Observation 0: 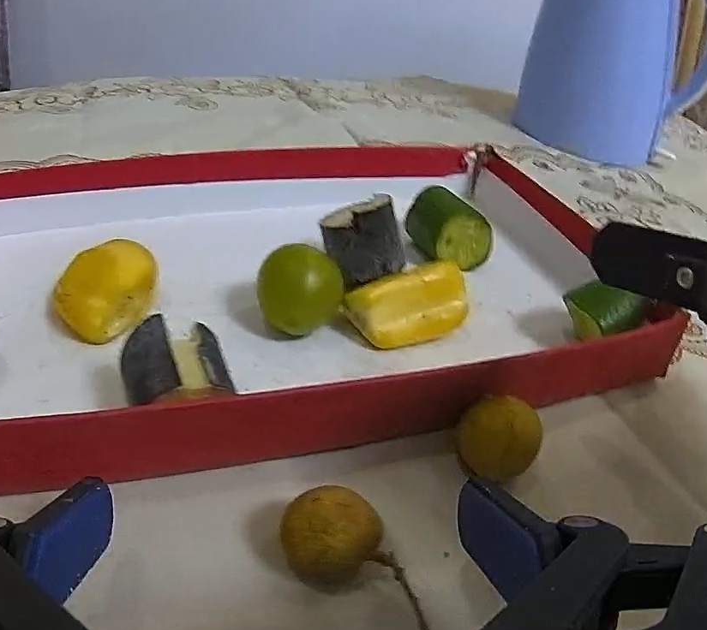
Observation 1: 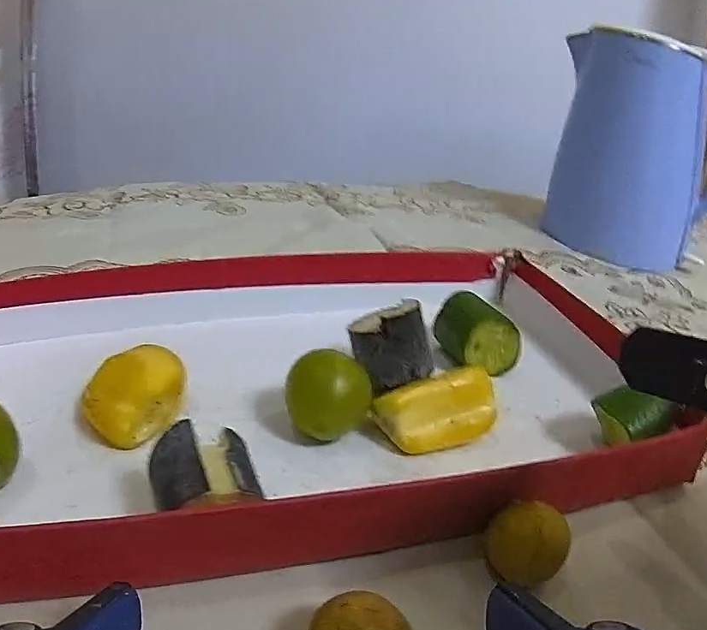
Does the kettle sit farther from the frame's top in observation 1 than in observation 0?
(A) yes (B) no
(A) yes
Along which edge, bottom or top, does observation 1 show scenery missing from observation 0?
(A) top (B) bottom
(A) top
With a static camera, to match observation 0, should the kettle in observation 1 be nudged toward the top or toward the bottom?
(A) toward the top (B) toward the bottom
(A) toward the top
